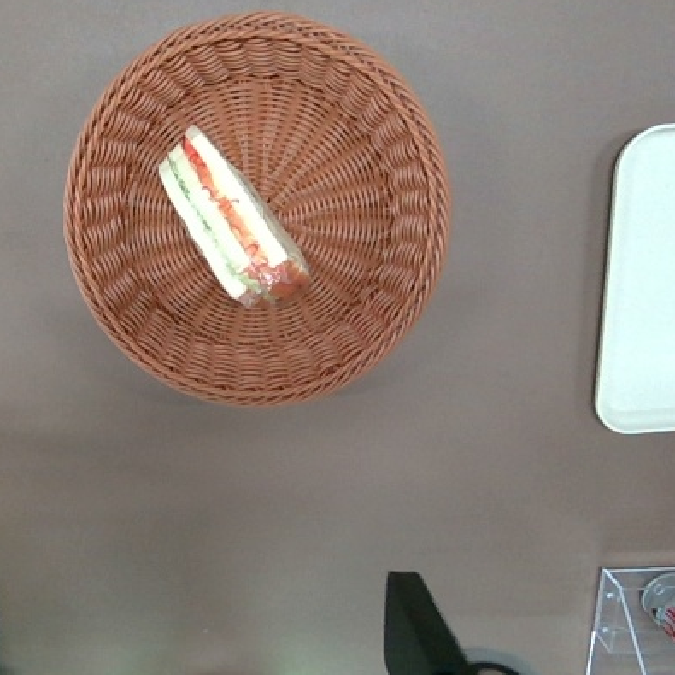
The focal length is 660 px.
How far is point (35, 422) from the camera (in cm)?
61.9
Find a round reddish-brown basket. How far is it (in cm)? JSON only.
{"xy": [344, 139], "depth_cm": 52.0}
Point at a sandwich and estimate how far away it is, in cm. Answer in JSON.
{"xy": [229, 221], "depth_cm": 45.7}
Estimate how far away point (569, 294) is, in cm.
56.9
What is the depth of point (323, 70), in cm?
48.5
